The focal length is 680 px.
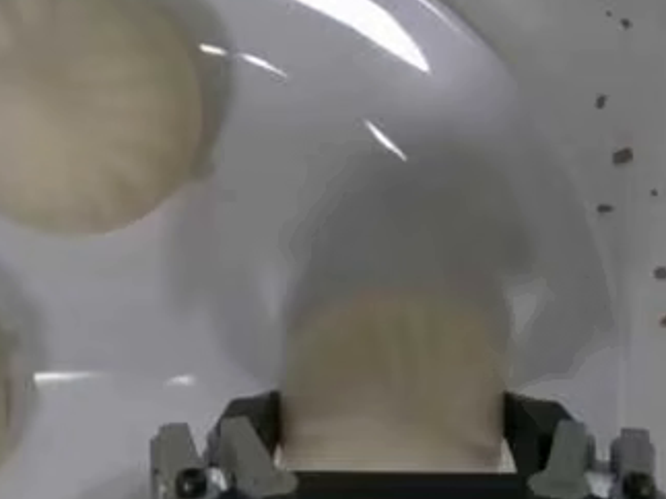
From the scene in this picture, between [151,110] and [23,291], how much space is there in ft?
0.260

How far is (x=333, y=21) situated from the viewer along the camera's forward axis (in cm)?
22.9

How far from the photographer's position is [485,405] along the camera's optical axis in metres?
0.221

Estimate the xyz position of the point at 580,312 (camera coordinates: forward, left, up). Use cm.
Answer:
(23.8, -8.9, -2.3)

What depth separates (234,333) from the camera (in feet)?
0.783

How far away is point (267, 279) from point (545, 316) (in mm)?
100

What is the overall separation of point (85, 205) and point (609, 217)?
184mm

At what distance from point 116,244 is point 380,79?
107 millimetres

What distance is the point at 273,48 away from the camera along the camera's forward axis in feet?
0.759

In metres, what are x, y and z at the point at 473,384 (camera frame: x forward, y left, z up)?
(0.223, -0.047, -0.045)

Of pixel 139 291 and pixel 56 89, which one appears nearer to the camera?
pixel 56 89

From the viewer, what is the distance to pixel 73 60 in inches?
8.04

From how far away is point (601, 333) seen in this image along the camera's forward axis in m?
0.238

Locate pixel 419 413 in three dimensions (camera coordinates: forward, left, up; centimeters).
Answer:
(21.6, -2.8, -5.3)

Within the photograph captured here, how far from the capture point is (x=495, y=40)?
0.245 metres

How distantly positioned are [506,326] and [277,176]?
0.098 meters

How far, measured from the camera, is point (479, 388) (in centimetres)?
22.3

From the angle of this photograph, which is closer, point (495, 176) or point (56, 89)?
point (56, 89)

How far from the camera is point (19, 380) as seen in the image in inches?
9.24

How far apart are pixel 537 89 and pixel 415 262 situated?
0.079 m
